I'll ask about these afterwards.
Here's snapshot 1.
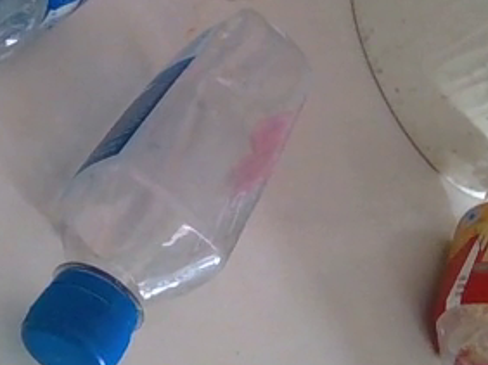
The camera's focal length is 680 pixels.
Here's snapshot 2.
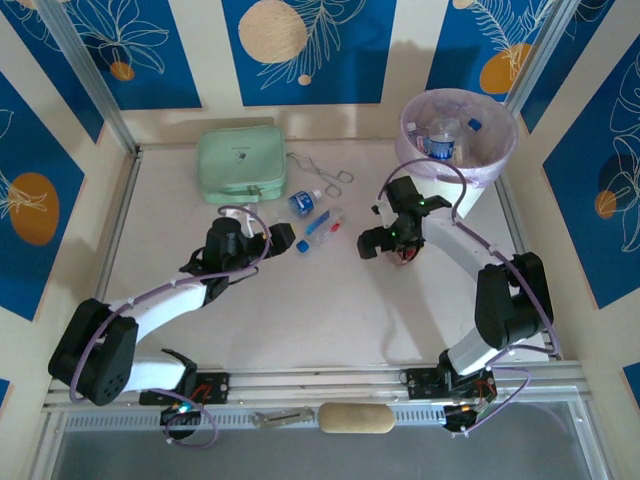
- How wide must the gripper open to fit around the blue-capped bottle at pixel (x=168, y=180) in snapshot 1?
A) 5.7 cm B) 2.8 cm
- A
